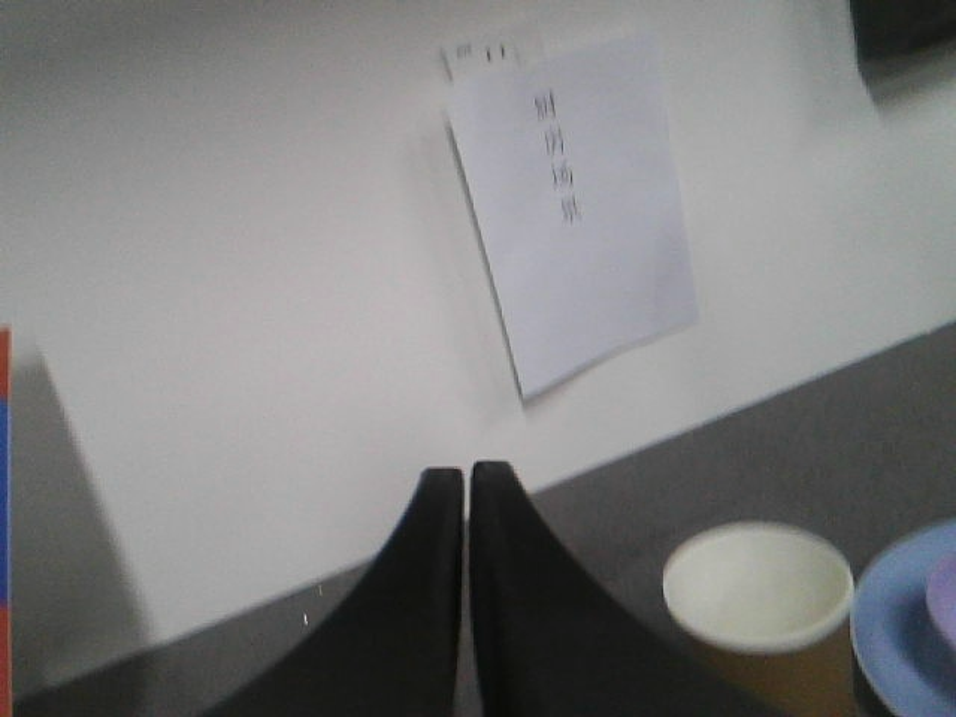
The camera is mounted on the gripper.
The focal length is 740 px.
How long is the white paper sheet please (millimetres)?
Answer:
272 mm
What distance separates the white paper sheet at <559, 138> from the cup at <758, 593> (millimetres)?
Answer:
402 mm
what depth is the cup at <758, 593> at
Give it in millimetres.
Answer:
405 mm
